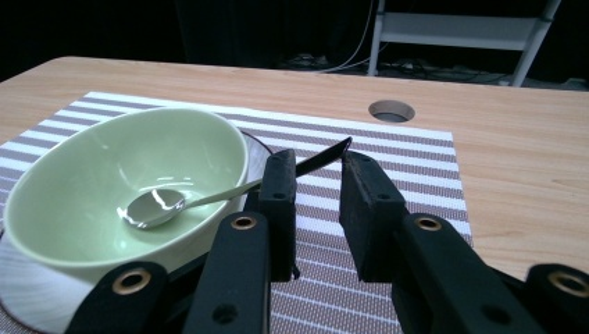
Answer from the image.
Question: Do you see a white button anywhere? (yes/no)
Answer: No.

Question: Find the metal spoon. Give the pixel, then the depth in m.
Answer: (156, 206), 0.202 metres

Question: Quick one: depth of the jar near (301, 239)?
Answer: I can't answer that: there isn't a jar in the photo.

